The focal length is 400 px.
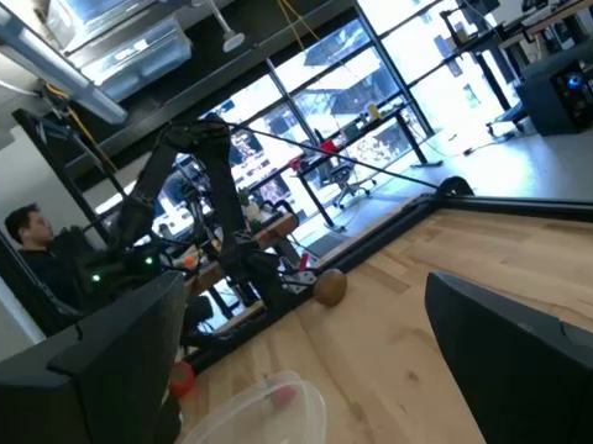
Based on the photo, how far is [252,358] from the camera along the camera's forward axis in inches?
26.30

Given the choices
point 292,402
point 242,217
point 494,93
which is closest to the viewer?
point 292,402

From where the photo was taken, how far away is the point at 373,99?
426.7 centimetres

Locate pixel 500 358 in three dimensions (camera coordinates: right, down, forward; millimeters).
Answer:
(40, 27, 80)

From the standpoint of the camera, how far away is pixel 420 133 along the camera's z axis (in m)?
4.290

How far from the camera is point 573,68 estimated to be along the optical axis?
2.974m

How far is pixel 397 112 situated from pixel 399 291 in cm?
395.4

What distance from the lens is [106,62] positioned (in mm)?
3457

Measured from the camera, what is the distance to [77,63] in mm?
3141

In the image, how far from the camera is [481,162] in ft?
11.953

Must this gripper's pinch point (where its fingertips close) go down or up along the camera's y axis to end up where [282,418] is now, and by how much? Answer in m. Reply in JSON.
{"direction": "down", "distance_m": 0.198}

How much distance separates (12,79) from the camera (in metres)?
3.122

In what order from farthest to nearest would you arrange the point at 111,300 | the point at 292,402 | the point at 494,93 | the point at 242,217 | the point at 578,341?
1. the point at 494,93
2. the point at 242,217
3. the point at 111,300
4. the point at 292,402
5. the point at 578,341

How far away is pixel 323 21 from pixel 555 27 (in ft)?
6.794

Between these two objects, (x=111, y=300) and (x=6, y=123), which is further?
(x=6, y=123)

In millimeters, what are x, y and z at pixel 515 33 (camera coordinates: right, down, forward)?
(1769, -1522, 3294)

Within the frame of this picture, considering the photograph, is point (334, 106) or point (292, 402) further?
point (334, 106)

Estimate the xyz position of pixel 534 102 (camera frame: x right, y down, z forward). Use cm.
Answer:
(187.9, -94.3, 323.9)

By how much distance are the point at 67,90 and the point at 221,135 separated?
262.3 cm

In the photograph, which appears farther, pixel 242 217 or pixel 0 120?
pixel 0 120

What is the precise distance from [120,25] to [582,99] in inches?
140.27

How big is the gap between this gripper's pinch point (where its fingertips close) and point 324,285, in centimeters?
58.7

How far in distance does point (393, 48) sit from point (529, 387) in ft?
15.183

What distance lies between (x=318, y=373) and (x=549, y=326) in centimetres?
47.4

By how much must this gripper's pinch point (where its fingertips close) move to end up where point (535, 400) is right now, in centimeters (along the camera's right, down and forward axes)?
(3.6, 1.3, -3.8)

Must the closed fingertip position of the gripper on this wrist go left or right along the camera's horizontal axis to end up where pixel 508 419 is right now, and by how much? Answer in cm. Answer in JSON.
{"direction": "right", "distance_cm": 3.5}

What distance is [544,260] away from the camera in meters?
0.463
